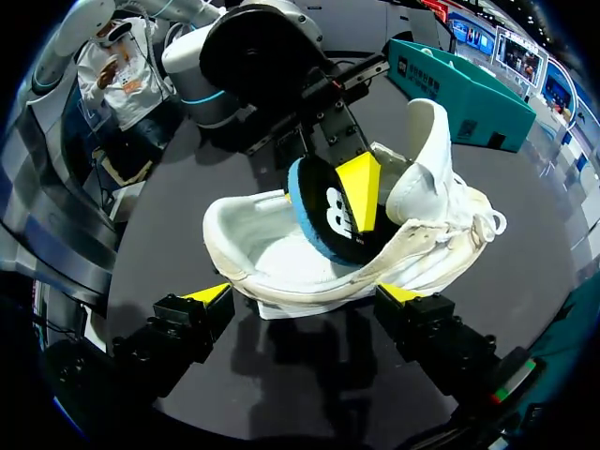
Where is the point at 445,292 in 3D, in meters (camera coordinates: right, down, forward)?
(0.154, 0.084, 0.163)

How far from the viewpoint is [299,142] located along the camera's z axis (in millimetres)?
127

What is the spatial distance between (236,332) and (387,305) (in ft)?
0.507

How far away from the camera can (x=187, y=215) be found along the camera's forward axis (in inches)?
10.07

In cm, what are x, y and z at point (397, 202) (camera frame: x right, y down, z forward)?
(4.2, -0.6, 8.2)

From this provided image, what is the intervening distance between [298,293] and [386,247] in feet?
0.186

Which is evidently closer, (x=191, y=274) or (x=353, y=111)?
(x=191, y=274)

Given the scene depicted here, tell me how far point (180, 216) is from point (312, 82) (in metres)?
0.257

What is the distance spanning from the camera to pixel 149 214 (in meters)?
0.268

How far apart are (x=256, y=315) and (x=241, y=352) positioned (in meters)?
0.045

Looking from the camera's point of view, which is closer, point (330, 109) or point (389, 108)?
point (330, 109)

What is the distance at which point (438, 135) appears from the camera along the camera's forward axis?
0.067 m

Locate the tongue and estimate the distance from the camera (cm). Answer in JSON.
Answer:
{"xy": [427, 142], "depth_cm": 7.0}

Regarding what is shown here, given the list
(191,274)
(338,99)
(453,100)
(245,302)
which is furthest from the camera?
(453,100)

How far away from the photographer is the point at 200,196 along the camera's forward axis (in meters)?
0.273

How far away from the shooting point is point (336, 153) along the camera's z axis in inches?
4.33

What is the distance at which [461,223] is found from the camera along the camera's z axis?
105mm

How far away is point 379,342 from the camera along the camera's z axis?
0.151 metres
